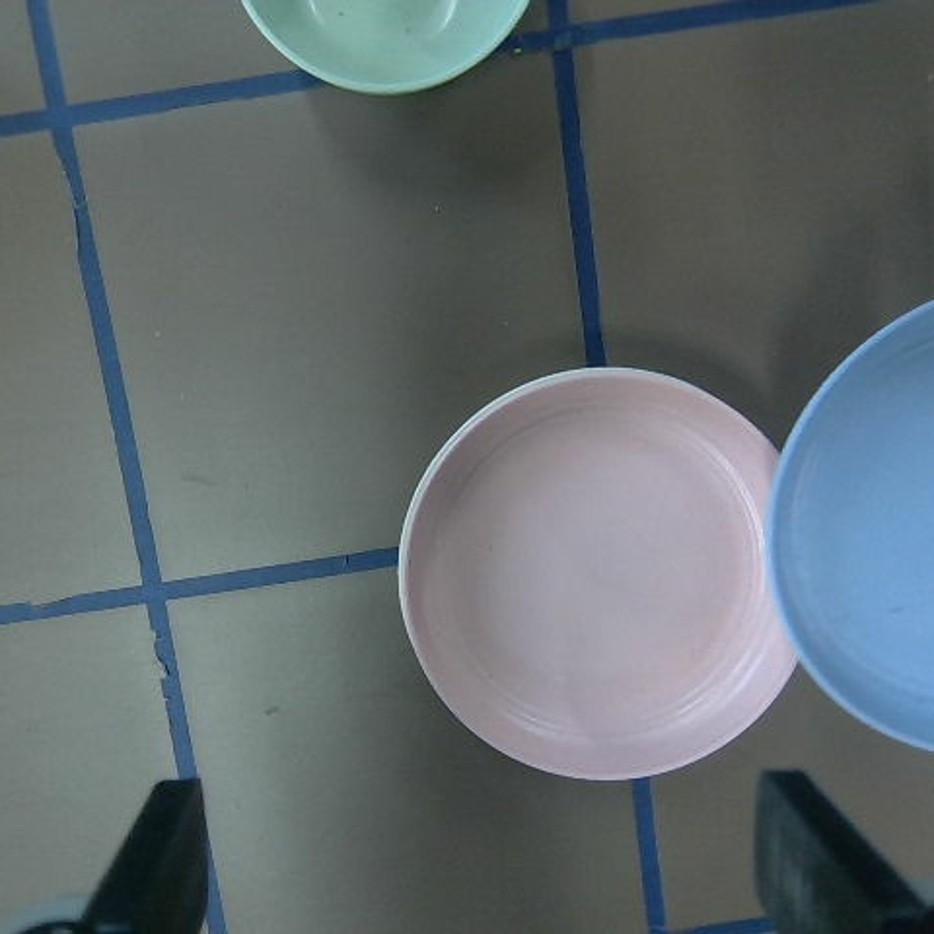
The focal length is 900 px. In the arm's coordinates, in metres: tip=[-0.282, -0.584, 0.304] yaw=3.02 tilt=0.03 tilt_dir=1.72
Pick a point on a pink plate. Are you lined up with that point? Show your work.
Pink plate: pixel (596, 627)
Going straight down, the gripper lands at: (425, 510)
Offset right in the picture ≈ 0.091 m
Offset up in the picture ≈ -0.068 m
Picture right, in the arm's axes = (cos(yaw), sin(yaw)) = (cos(3.02), sin(3.02)) = (-0.993, 0.121)
Picture up, in the arm's axes = (-sin(yaw), cos(yaw)) = (-0.121, -0.993)
Move = offset right × picture right + offset up × picture up = 0.091 × (-0.993, 0.121) + (-0.068) × (-0.121, -0.993) = (-0.082, 0.079) m
New position = tip + move = (-0.282, -0.584) + (-0.082, 0.079) = (-0.364, -0.505) m
Distance to move = √((-0.082)² + 0.079²) = 0.114 m
Lined up (within 0.02 m)? 0.114 ≥ 0.02, so no
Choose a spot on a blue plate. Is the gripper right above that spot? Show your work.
Blue plate: pixel (894, 536)
Going straight down, the gripper lands at: (425, 510)
Offset right in the picture ≈ 0.224 m
Offset up in the picture ≈ -0.013 m
Picture right, in the arm's axes = (cos(yaw), sin(yaw)) = (cos(3.02), sin(3.02)) = (-0.993, 0.121)
Picture up, in the arm's axes = (-sin(yaw), cos(yaw)) = (-0.121, -0.993)
Move = offset right × picture right + offset up × picture up = 0.224 × (-0.993, 0.121) + (-0.013) × (-0.121, -0.993) = (-0.221, 0.040) m
New position = tip + move = (-0.282, -0.584) + (-0.221, 0.040) = (-0.503, -0.544) m
Distance to move = √((-0.221)² + 0.040²) = 0.225 m
Lined up (within 0.02 m)? 0.225 ≥ 0.02, so no
